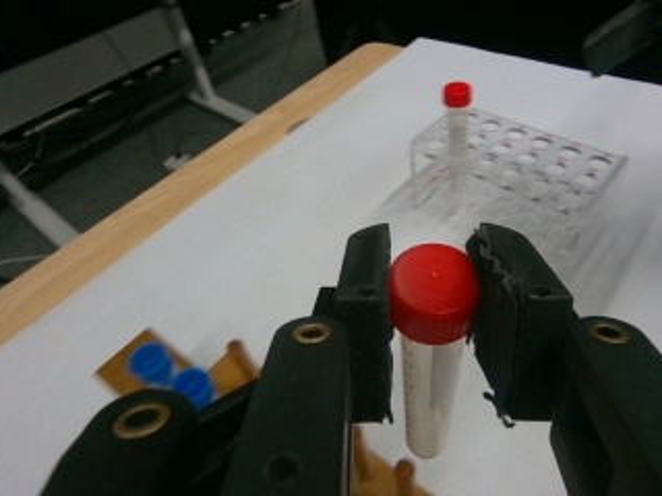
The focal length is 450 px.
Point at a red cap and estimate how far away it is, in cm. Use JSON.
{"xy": [435, 288], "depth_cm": 8.7}
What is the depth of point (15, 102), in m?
1.382
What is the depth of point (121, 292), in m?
0.392
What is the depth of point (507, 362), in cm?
7.8
